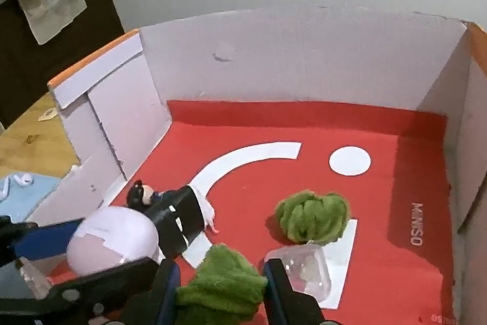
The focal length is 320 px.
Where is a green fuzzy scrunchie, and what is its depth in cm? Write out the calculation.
Pixel: (225, 292)
Edges: (192, 279), (245, 321)
Size in the image = sqrt((245 - 192)**2 + (321 - 279)**2) = 68 px
Physical size ~ 2.3 cm
Distance from the camera = focal length * physical size / size in the image = 320 * 2.3 / 68 = 10.8 cm
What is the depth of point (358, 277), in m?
0.158
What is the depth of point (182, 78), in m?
0.282
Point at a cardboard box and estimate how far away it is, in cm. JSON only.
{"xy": [451, 125], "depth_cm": 19.2}
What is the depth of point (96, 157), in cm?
24.6
